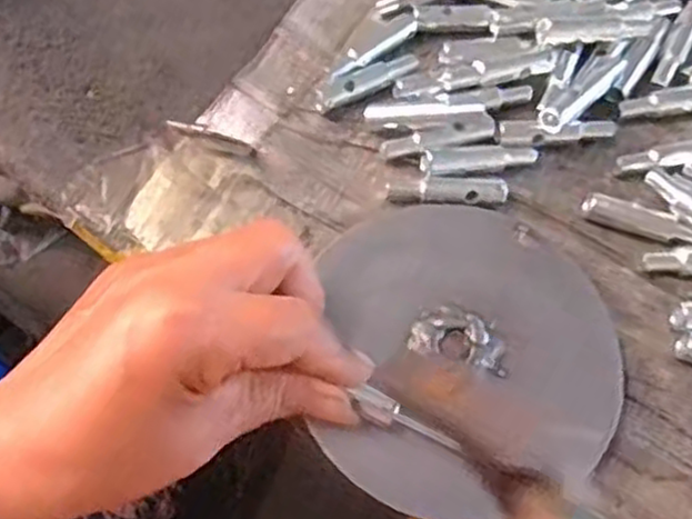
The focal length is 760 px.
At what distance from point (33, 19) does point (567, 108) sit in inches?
10.06

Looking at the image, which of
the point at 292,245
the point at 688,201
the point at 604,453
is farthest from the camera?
the point at 688,201

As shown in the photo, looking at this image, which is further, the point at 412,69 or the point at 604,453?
the point at 412,69

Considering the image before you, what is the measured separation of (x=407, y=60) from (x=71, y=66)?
16.1cm

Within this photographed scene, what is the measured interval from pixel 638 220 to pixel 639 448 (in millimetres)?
96

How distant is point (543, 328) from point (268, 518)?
61.2 cm

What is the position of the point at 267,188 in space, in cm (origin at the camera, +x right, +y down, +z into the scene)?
(-3.6, -3.2, 33.8)

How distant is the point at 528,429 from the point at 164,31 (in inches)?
9.57

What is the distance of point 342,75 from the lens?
0.36 meters

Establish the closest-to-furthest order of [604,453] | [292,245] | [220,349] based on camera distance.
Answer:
[220,349], [292,245], [604,453]

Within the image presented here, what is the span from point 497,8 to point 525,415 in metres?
0.19

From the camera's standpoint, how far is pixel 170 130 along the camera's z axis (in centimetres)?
34.2

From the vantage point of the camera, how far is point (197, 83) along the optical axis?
355 mm

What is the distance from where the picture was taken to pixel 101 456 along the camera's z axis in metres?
0.24

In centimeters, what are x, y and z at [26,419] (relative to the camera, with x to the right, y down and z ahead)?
(-10.7, 5.4, 24.3)

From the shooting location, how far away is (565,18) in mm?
373

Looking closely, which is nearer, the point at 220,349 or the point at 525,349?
the point at 220,349

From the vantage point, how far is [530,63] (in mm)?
361

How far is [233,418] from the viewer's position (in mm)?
265

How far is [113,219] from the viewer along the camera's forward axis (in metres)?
0.32

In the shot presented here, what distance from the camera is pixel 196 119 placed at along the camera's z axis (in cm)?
34.9

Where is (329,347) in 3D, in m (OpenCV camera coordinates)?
(-0.006, 0.031, 0.271)

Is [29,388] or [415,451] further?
[415,451]
